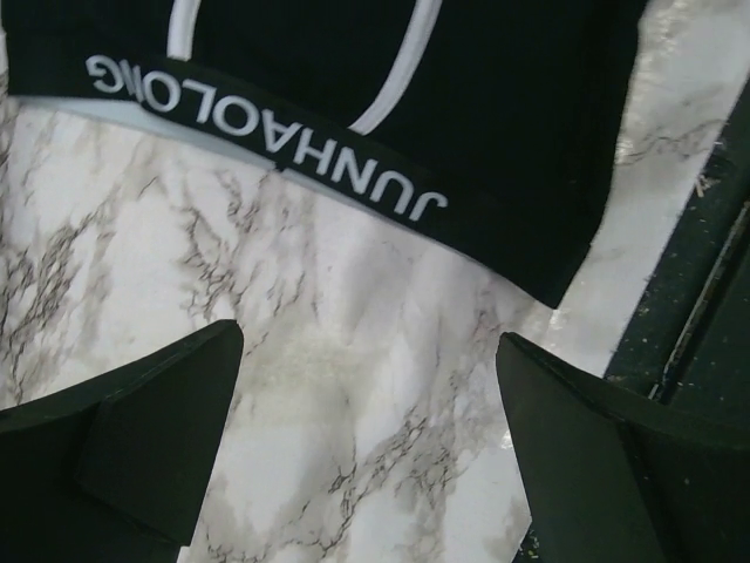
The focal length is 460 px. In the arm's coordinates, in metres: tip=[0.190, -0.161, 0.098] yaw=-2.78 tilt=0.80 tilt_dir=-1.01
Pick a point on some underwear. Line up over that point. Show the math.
Underwear: pixel (459, 120)
Going straight down, the gripper lands at: (399, 308)
Offset right in the picture ≈ 0.030 m
Offset up in the picture ≈ 0.089 m
Picture right, in the arm's axes = (cos(yaw), sin(yaw)) = (cos(-2.78), sin(-2.78)) = (-0.935, -0.354)
Picture up, in the arm's axes = (-sin(yaw), cos(yaw)) = (0.354, -0.935)
Move = offset right · picture right + offset up · picture up = 0.030 · (-0.935, -0.354) + 0.089 · (0.354, -0.935) = (0.003, -0.094) m
Target = tip + move = (0.190, -0.161) + (0.003, -0.094) = (0.193, -0.255) m
Distance to move = √(0.003² + (-0.094)²) = 0.094 m
Lined up already (within 0.02 m)? 0.094 ≥ 0.02, so no
